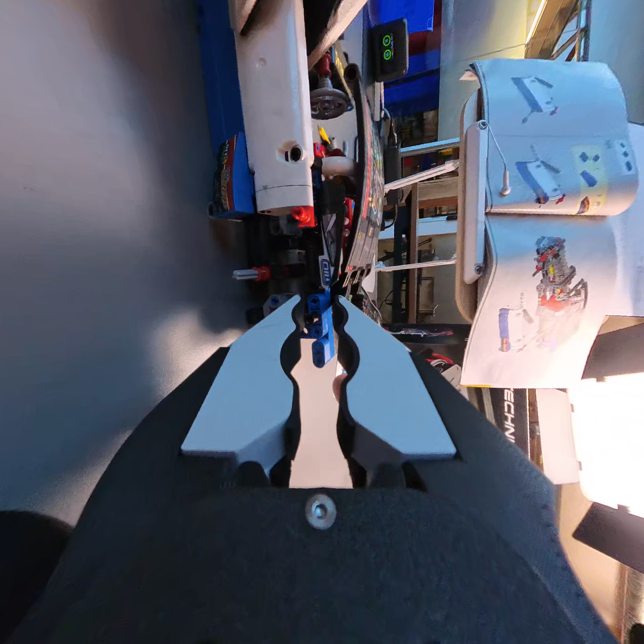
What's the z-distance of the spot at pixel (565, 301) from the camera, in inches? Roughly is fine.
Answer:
14 in.
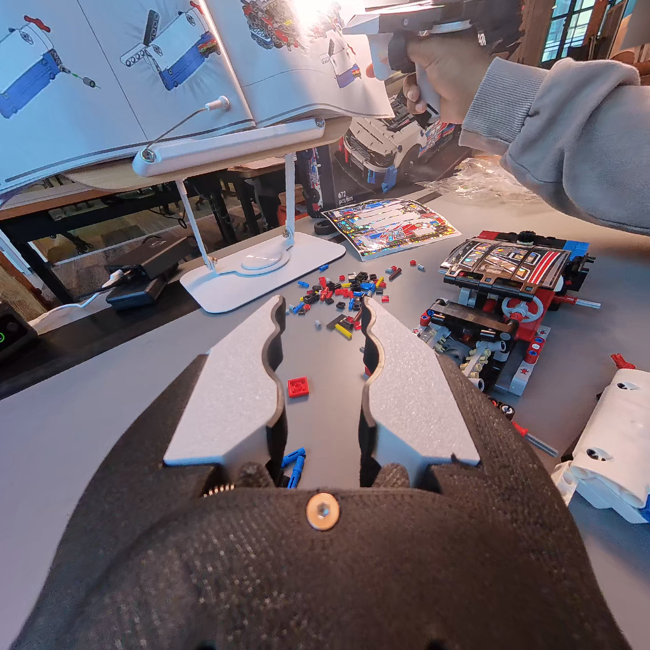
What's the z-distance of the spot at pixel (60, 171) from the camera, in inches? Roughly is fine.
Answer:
9 in.
